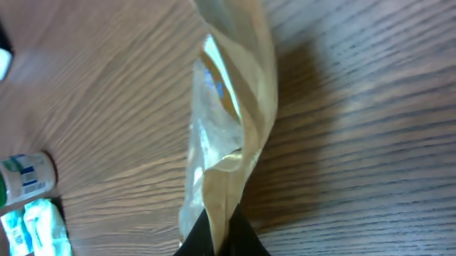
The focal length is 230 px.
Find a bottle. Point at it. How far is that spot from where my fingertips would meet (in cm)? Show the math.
Where the fingertips would meet: at (225, 211), depth ≈ 9.5 cm
Bottle: at (27, 173), depth ≈ 31.9 cm
Forward = object depth − fingertip depth = 31.9 − 9.5 = 22.4 cm
Right of the fingertips ≈ -27.6 cm
Down from the fingertips ≈ 3.0 cm
Straight-line distance = √(forward² + right² + down²) = √(22.4² + (-27.6)² + 3.0²) = 35.7 cm
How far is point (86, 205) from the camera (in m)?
0.328
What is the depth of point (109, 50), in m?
0.245
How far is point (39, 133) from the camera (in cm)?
36.0
